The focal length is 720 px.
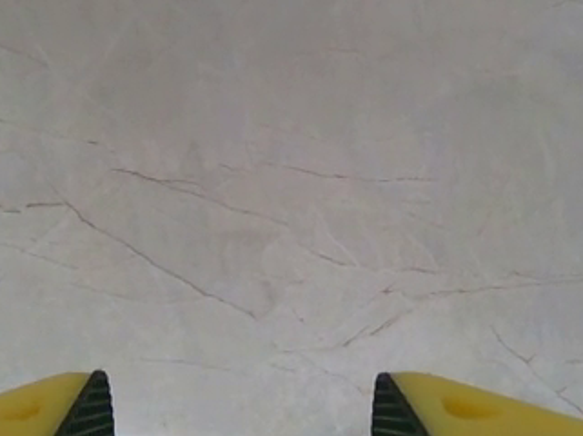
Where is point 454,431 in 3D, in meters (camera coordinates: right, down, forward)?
(0.016, 0.021, 0.076)

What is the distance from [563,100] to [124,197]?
0.424 ft

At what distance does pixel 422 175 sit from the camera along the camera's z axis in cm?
20.5

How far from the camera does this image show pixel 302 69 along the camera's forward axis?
19.2 centimetres

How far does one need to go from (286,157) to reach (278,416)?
7.3 centimetres

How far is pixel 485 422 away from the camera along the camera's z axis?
3.09 inches

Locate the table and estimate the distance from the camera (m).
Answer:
(211, 66), 0.187 m

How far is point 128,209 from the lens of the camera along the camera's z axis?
188mm

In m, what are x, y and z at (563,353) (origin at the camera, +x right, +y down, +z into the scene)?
(0.081, 0.040, 0.225)

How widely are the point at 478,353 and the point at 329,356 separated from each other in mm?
45

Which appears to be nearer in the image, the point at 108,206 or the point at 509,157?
the point at 108,206

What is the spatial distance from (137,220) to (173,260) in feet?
0.048

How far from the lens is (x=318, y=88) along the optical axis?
19.4cm

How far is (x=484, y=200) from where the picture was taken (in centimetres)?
21.1

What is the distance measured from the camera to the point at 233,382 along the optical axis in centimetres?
20.3

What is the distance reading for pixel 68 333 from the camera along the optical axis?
0.190 m

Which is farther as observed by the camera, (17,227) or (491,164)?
(491,164)
